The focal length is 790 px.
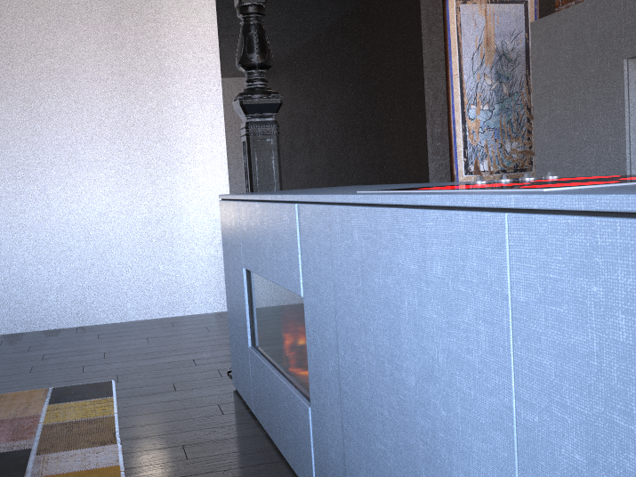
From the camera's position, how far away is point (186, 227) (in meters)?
5.45

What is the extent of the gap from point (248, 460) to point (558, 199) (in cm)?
185

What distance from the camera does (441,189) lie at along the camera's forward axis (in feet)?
4.39

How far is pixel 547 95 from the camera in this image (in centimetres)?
503

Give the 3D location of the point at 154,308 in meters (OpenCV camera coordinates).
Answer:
(-1.13, 0.48, 5.42)

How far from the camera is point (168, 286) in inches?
214

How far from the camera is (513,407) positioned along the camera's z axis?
3.33ft

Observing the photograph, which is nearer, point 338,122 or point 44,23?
point 44,23

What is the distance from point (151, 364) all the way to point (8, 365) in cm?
83

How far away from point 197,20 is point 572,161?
2.64 m

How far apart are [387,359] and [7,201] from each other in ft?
14.0

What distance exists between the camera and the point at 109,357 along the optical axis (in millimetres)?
4229

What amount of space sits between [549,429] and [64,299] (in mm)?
4750

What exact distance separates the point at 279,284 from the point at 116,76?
3414mm

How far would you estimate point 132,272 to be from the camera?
5.36 metres

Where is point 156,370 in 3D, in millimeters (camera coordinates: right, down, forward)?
(-793, 647, 3845)

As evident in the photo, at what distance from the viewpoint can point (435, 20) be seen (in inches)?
231

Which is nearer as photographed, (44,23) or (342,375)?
(342,375)

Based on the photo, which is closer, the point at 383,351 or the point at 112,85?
the point at 383,351

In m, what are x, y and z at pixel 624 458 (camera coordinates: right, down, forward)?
(0.31, 0.22, 0.80)

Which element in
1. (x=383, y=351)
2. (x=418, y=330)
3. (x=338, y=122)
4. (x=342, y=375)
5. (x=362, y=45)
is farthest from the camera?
(x=338, y=122)

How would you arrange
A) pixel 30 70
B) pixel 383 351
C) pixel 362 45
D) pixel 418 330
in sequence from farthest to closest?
pixel 362 45 → pixel 30 70 → pixel 383 351 → pixel 418 330

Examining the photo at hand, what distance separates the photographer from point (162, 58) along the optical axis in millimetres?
5341
